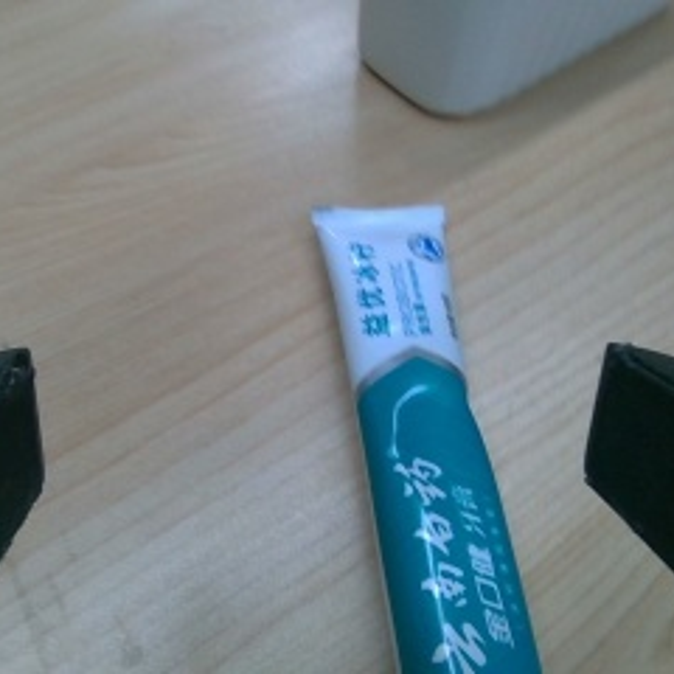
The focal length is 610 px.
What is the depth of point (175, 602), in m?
0.163
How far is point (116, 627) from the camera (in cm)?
16.1
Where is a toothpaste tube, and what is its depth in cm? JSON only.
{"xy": [450, 571], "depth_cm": 14.0}
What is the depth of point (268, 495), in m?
0.176
